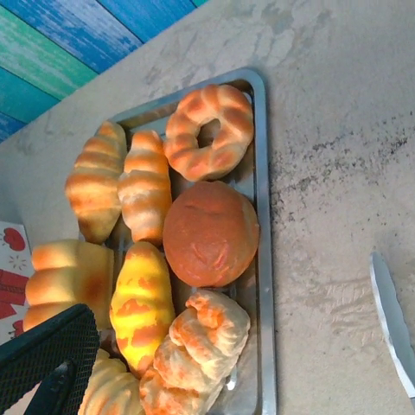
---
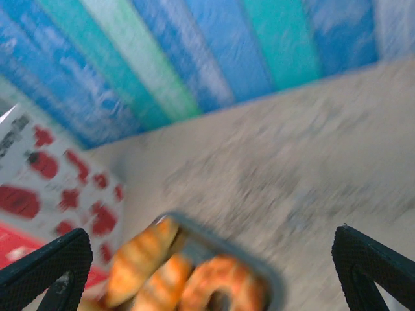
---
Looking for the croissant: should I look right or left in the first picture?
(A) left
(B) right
(A) left
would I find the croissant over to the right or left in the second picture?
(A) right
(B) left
(B) left
